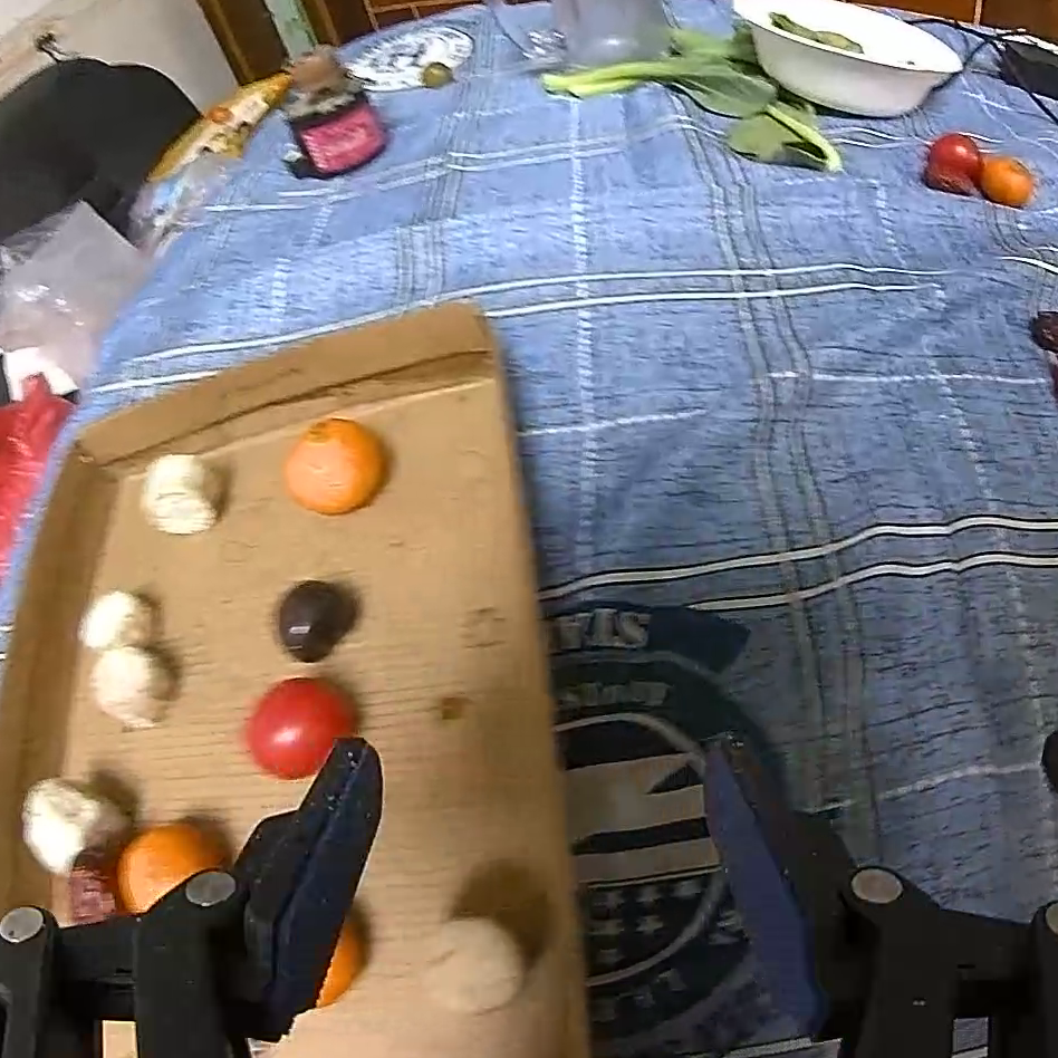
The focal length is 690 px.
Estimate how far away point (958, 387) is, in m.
0.234
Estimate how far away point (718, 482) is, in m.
0.231
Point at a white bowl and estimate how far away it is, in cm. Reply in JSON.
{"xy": [872, 78], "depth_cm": 28.9}
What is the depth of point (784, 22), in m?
0.329
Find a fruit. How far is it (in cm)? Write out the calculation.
Pixel: (333, 467)
Opposite edges: (309, 508), (363, 427)
Size in the image = √((363 - 309)² + (508 - 427)²) = 97 px
Real size ≈ 3.5 cm
Distance = focal length · real size / size in the image = 690 · 3.5 / 97 = 24.9 cm
